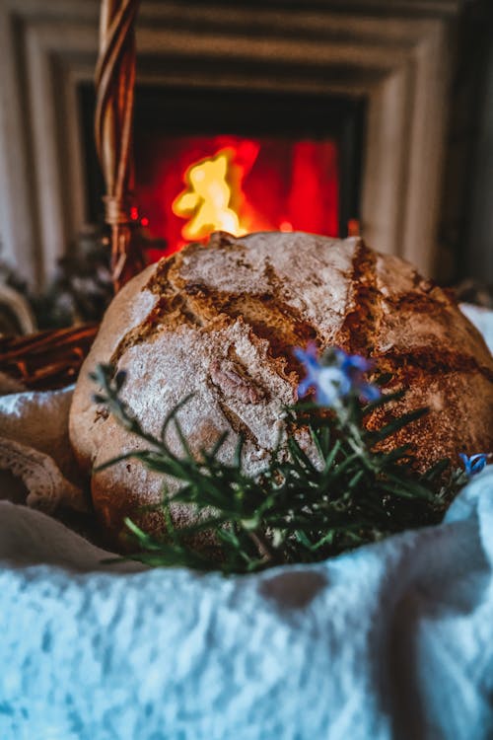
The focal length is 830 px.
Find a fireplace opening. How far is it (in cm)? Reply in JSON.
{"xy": [236, 163], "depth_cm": 206.1}
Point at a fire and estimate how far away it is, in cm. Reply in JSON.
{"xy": [209, 198], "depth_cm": 203.8}
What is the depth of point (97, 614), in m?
0.850
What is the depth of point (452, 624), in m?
0.834
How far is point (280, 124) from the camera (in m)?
2.006
